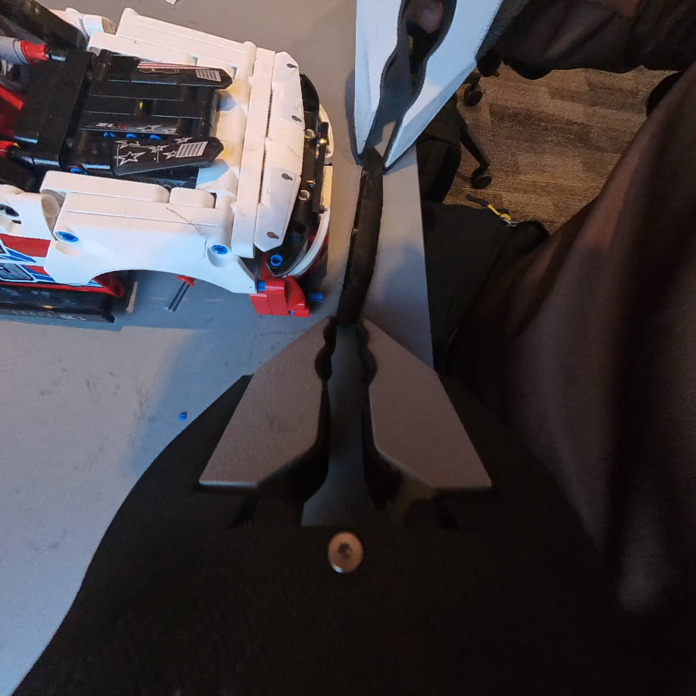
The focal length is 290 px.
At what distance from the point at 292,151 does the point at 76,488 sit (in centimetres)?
16.8

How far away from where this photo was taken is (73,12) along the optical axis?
0.384ft

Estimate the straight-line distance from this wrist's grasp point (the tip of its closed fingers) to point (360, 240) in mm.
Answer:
45

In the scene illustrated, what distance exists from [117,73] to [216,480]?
6.16 inches

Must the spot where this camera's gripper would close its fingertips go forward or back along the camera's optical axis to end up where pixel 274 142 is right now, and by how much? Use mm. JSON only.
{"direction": "back", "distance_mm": 30}

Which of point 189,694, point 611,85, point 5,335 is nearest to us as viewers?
point 189,694

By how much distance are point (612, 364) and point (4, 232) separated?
25.7cm

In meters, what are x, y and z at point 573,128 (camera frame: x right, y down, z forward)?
(0.938, -0.911, 1.214)

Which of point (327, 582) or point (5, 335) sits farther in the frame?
point (5, 335)

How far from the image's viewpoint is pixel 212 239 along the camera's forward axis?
0.345 ft

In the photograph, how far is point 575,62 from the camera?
25.3cm

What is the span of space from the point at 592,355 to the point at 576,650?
0.502 ft

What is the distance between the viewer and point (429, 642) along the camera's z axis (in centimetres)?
4.1

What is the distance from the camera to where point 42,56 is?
0.112 m

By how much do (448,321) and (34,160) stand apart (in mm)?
272

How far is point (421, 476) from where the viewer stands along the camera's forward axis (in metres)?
0.065

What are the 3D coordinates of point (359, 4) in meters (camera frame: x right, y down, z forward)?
(0.006, -0.166, 0.142)

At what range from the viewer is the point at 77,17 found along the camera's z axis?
117 millimetres

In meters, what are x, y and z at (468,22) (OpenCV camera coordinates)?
(0.059, -0.160, 0.143)

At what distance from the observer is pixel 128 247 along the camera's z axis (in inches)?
4.00

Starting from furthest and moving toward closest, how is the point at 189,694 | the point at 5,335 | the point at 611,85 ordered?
the point at 611,85 → the point at 5,335 → the point at 189,694

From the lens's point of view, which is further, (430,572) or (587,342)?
(587,342)

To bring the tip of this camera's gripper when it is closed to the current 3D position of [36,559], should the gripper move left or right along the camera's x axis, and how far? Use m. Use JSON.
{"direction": "left", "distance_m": 0.122}

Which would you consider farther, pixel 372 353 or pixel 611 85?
pixel 611 85

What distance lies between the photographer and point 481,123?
1146mm

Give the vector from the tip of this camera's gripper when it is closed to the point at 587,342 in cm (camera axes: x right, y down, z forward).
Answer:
(12.8, 1.2, 0.4)

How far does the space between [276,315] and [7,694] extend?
168mm
